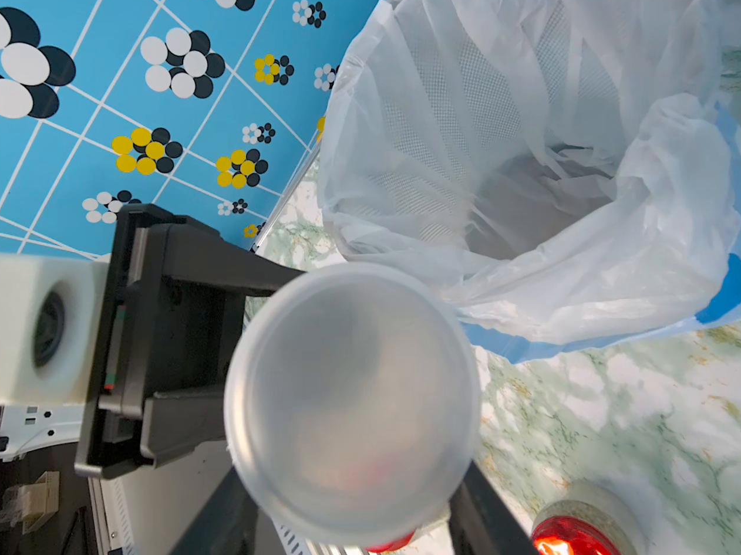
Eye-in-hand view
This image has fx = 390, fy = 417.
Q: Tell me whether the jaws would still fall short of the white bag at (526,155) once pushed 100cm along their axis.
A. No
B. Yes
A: A
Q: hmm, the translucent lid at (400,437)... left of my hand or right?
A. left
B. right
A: B
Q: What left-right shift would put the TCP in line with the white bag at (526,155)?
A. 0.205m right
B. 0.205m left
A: A
